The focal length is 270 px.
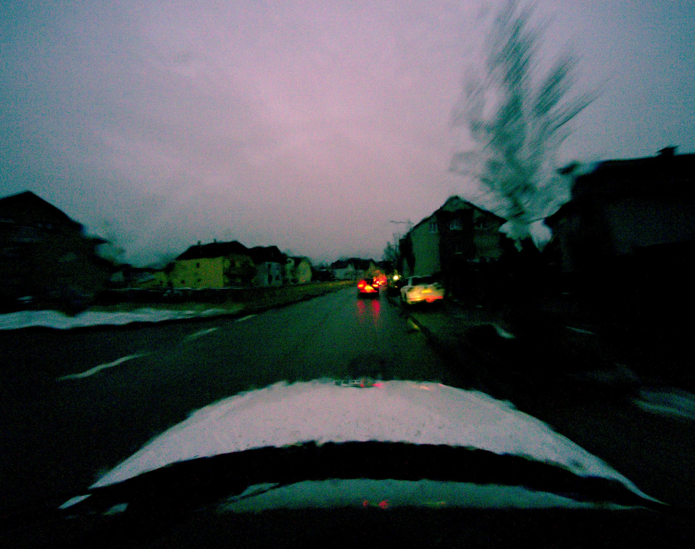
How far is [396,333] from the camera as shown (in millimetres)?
7715

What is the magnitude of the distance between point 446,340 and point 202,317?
28.7 feet

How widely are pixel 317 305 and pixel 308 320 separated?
6545 mm

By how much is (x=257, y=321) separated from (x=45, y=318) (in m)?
8.26

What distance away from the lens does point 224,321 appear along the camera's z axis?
9.87 m

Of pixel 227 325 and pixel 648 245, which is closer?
pixel 227 325

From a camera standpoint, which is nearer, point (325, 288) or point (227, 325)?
point (227, 325)

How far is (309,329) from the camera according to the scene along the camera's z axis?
27.2 ft

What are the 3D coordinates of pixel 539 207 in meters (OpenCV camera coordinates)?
(3.26, -1.12, 4.55)

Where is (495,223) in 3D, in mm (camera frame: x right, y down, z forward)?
(2726, -916, 4932)

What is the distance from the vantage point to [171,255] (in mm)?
27443

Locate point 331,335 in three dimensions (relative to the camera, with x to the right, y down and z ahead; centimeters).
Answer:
(-44, 164, 734)

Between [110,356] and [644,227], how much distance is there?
18306 mm

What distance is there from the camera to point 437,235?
32475mm

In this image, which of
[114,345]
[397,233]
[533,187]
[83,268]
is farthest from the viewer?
[83,268]

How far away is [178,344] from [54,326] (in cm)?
574

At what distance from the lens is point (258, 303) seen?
1421 cm

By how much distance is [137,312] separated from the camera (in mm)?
12031

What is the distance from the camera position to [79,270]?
101 ft

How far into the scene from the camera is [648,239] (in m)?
10.9

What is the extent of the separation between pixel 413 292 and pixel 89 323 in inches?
488

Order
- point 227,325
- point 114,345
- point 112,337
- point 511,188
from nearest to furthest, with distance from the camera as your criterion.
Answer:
point 511,188, point 114,345, point 112,337, point 227,325

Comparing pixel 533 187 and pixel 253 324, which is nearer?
pixel 533 187
